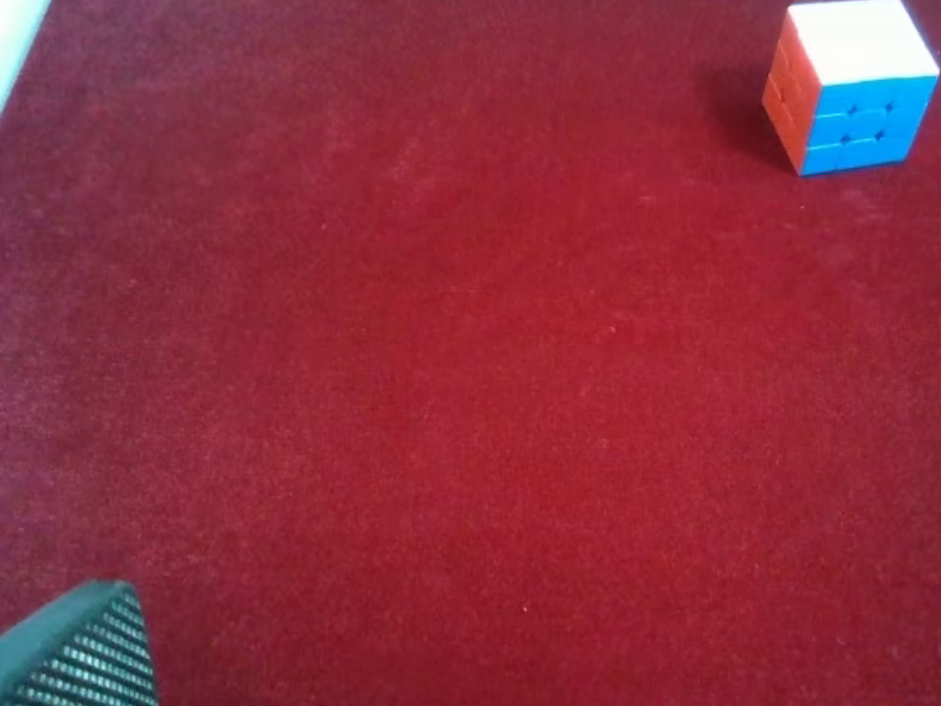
Operator: Vertically, in the gripper's view, how far is the puzzle cube seen at (853, 85) from the jaws' center line in metres?
Robot: 0.017 m up.
Operator: Along the approach direction, how far must the gripper still advance to reach the puzzle cube seen at (853, 85)?
A. 1.619 m
B. 0.375 m
C. 0.779 m
Robot: B
Operator: How far laterally do the gripper fingers have to travel to be aligned with the puzzle cube seen at (853, 85)?
A. 0.136 m to the right
B. 0.136 m to the left
Robot: A
